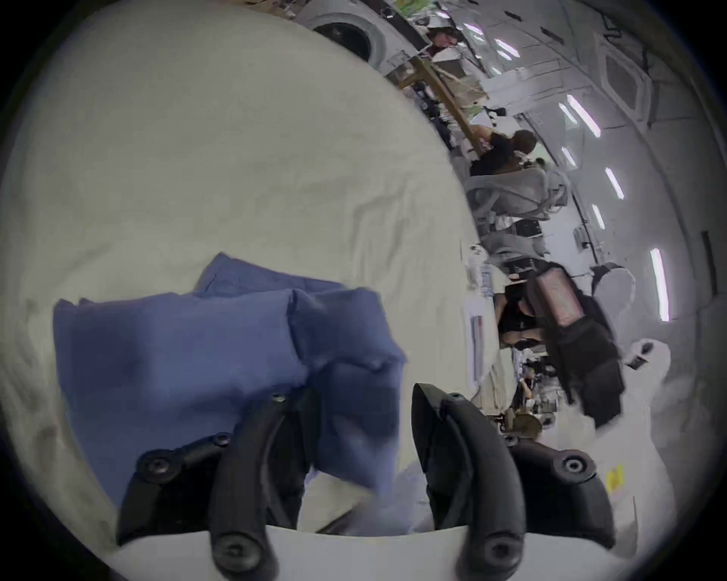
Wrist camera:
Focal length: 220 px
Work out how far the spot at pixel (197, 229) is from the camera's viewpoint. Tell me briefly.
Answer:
Maybe 120 mm.
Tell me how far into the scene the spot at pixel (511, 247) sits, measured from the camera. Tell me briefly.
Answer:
Maybe 1728 mm.
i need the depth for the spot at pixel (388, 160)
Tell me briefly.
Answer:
Looks like 344 mm.
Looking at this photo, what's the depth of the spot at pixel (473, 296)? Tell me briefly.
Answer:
Approximately 530 mm.
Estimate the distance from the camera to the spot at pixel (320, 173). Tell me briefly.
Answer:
Estimated at 218 mm.
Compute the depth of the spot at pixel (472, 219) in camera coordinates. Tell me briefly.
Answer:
782 mm from the camera.
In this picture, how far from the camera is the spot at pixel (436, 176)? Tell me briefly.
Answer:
The depth is 544 mm.
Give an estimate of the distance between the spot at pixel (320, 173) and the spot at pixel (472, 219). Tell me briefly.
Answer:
I'd say 766 mm.
